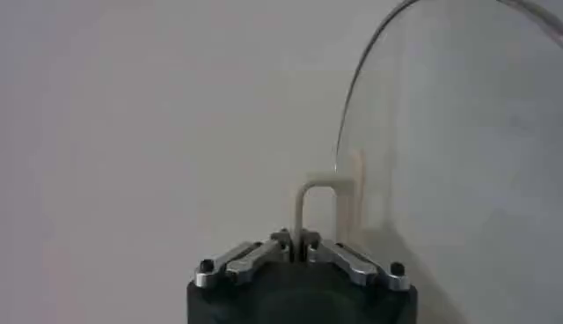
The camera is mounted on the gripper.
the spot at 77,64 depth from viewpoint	46.8 cm
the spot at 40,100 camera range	47.7 cm
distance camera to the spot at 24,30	47.1 cm
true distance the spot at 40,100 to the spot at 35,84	2.8 cm
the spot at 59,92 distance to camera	47.3 cm
